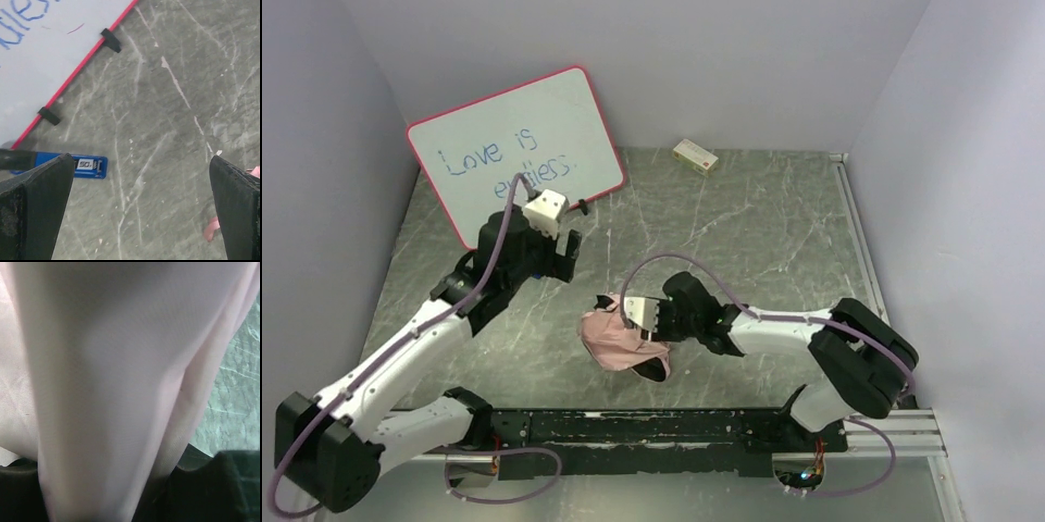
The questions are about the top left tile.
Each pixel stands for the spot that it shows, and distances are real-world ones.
- spatial distance point (215, 91) to point (217, 23): 12 centimeters
- estimated 3D distance, point (155, 161) to point (87, 35): 21 centimeters
- point (239, 164) camera depth: 32 centimeters
- point (217, 23) depth value: 38 centimeters
- est. distance point (239, 164) to point (77, 85): 28 centimeters
- depth to point (249, 30): 36 centimeters
- viewer distance to point (87, 35): 36 centimeters
